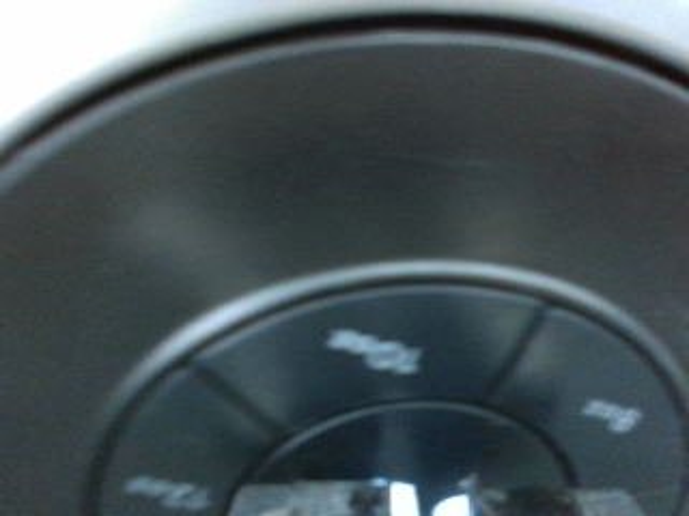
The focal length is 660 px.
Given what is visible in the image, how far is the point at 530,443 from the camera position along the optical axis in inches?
2.73

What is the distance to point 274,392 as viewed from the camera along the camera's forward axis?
0.062 m

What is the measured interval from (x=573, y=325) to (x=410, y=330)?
0.016 metres

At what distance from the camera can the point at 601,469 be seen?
0.072 meters

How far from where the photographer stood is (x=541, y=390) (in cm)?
6.5

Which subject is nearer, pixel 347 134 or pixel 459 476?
pixel 347 134

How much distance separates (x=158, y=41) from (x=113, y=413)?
0.112ft

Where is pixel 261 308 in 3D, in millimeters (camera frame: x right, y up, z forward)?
(-8, -5, 57)

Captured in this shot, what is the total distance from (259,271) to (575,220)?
0.090ft

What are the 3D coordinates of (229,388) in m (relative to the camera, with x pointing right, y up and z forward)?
(-0.012, -0.012, 0.061)

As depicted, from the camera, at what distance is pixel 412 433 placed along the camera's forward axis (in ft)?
0.219

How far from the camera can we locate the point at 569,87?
0.166 feet

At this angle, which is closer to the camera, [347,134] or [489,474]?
[347,134]

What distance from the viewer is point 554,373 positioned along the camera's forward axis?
0.212 ft

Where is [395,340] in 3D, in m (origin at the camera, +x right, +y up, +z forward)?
(0.004, -0.008, 0.061)

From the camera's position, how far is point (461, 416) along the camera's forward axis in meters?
0.066

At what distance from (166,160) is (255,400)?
0.025m

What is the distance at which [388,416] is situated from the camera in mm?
65
